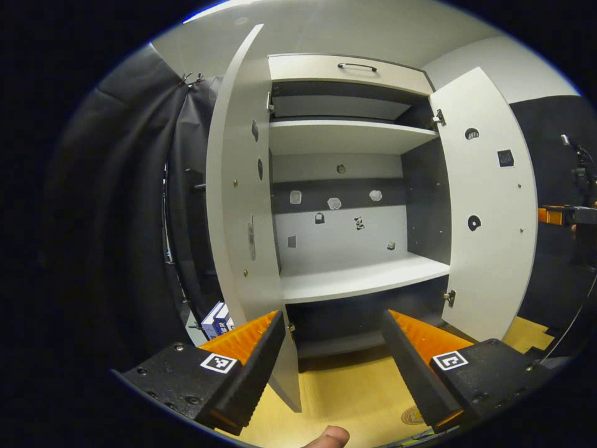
Q1. Depth order question: does the spot at x=245, y=212 come after the white cabinet at x=345, y=186 going away from the camera?
[1] Yes
[2] No
A1. 2

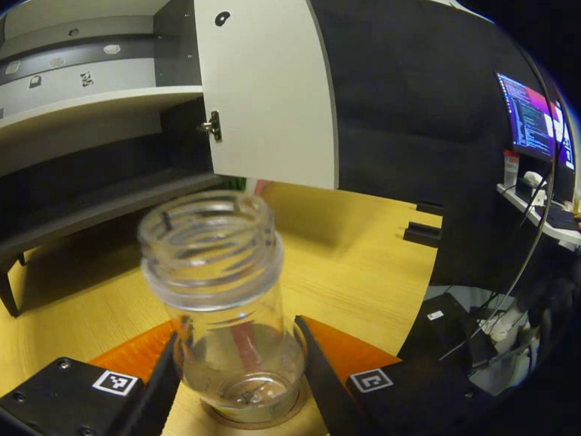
Q2. Depth order question: does the spot at x=360, y=236 come after the cabinet at x=77, y=110 going away from the camera?
[1] No
[2] Yes
A2. 2

